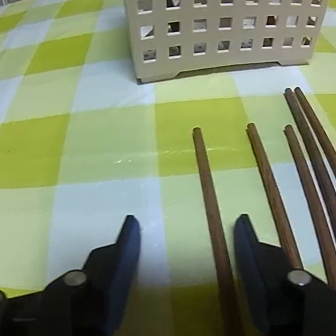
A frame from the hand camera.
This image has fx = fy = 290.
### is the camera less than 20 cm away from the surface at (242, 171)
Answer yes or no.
Yes.

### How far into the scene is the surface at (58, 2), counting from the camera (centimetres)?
32.4 cm.

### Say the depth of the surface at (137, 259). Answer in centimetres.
11.3 cm.

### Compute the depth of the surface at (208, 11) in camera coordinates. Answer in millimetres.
157 mm.

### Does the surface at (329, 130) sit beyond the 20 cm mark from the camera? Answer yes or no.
No.

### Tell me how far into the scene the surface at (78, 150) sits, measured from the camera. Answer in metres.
0.166 m.

